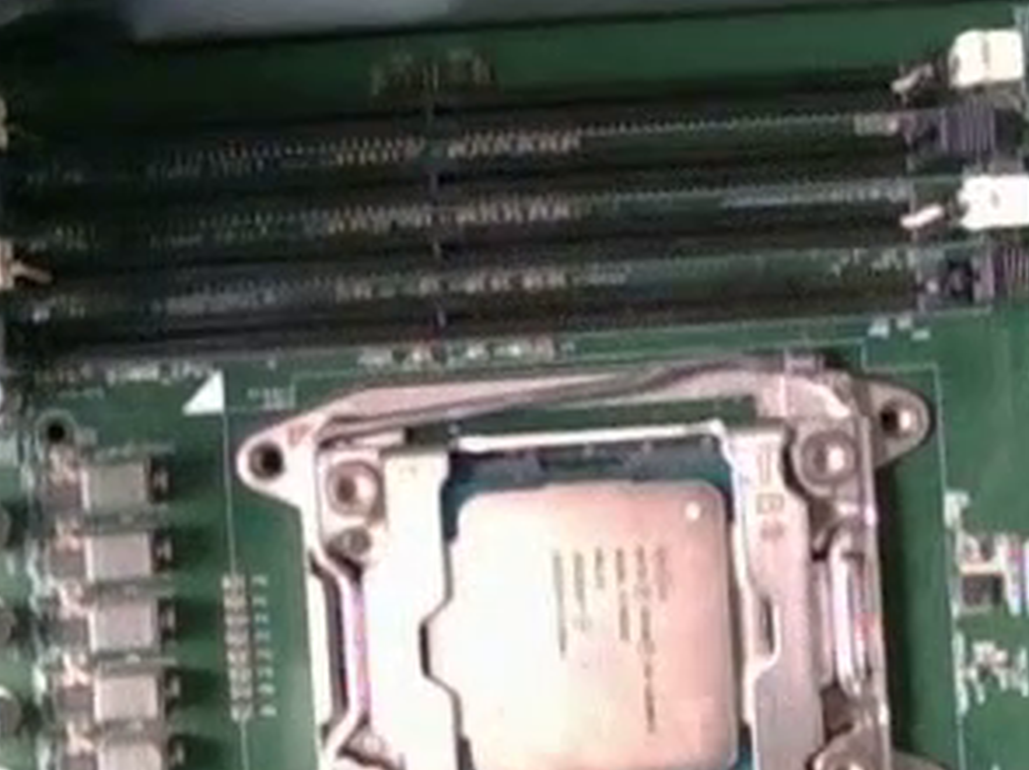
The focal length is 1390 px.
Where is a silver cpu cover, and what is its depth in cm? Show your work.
Position in the image: (838, 631)
Edges: (312, 647), (881, 608)
Size in pixels = √((881 - 312)² + (647 - 608)²) = 570 px
Physical size ≈ 8.3 cm
Distance = focal length × physical size / size in pixels = 1390 × 8.3 / 570 = 20.2 cm
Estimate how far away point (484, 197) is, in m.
0.21
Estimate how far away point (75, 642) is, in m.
0.21
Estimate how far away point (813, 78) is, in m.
0.20
